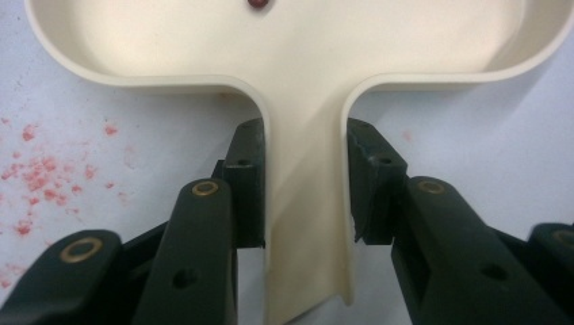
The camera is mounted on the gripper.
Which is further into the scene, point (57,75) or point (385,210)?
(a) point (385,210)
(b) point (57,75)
(b) point (57,75)
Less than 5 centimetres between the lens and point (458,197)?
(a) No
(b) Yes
(a) No
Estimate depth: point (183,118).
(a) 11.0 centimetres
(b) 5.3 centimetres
(a) 11.0 centimetres
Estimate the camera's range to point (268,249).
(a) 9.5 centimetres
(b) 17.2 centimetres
(a) 9.5 centimetres
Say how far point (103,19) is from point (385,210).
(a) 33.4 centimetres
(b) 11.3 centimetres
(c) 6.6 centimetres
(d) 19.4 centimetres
(b) 11.3 centimetres
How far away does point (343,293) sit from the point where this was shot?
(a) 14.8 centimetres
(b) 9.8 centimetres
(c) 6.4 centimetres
(b) 9.8 centimetres
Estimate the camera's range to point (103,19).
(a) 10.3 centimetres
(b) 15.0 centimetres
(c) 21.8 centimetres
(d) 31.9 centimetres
(a) 10.3 centimetres
